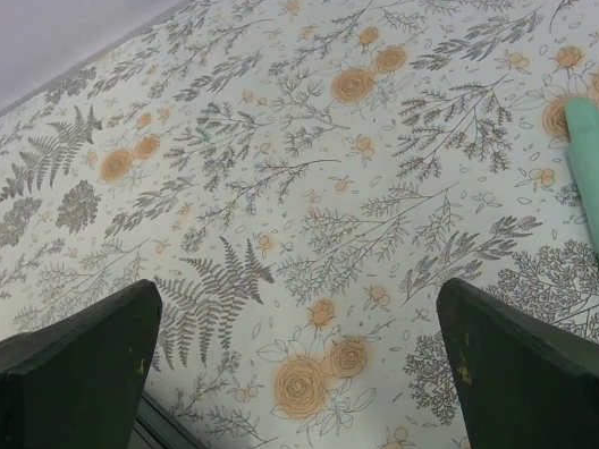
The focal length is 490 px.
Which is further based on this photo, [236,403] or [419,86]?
[419,86]

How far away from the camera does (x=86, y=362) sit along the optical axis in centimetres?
10.0

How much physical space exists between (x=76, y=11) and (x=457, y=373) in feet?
2.067

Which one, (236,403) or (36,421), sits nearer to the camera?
(36,421)

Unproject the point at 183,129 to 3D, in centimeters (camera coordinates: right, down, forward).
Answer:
(-11.9, -9.7, 50.4)

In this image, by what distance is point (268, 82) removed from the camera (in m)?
0.485

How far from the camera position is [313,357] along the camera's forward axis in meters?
0.359

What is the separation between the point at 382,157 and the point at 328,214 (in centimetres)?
6.5

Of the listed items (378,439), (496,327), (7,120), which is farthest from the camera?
(7,120)

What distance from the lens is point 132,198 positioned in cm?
49.2

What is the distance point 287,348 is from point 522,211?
0.646 ft

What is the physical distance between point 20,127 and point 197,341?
16.07 inches

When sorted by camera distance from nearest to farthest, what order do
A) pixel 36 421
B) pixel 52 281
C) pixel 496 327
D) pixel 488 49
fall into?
pixel 36 421, pixel 496 327, pixel 488 49, pixel 52 281

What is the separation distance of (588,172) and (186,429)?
33.4 cm

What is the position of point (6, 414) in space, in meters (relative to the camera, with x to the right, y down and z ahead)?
(-0.044, 0.029, 0.073)

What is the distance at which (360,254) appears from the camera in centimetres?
37.8

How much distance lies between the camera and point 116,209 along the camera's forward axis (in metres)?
0.494

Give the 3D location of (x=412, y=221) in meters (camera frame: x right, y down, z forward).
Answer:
(0.086, -0.002, 0.372)

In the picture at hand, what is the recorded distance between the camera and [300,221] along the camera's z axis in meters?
0.409

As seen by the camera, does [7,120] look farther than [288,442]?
Yes

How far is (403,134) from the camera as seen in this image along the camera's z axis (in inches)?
15.94

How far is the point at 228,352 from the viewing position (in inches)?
15.20

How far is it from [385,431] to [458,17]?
1.140 ft
